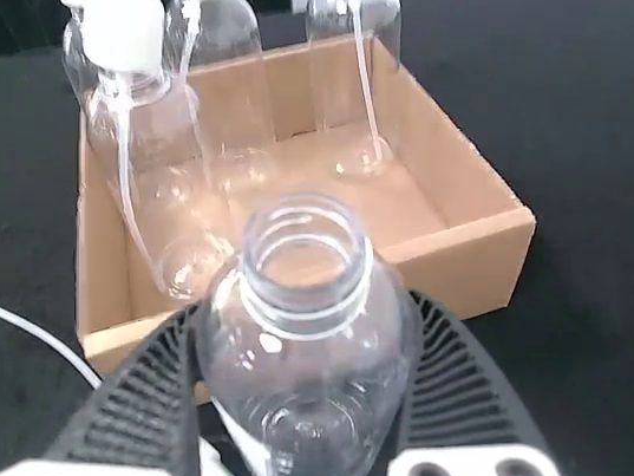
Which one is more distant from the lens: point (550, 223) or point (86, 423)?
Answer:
Point (550, 223) is deeper.
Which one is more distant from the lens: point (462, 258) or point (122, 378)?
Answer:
Point (462, 258) is deeper.
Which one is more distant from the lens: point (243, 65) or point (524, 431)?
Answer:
Point (243, 65) is deeper.
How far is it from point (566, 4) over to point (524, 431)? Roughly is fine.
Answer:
Somewhere around 37 cm.
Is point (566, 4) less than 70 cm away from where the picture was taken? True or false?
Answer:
True
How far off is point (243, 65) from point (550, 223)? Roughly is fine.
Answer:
Approximately 15 cm.
